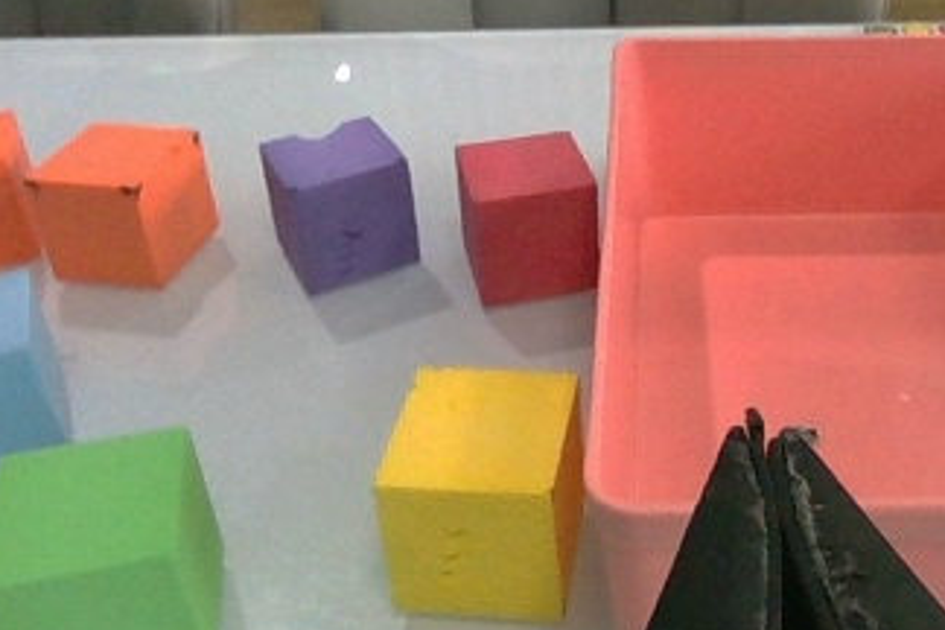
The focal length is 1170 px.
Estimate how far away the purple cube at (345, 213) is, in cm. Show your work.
Real span ≈ 7.3 cm
Edge pixels: (326, 136), (362, 277)
Span in the image = sqrt((362 - 326)^2 + (277 - 136)^2) = 146 px
Depth = focal length * real span / span in the image = 1170 * 7.3 / 146 = 58.5 cm
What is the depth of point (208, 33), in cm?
99.8
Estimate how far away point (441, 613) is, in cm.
40.5
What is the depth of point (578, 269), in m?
0.570
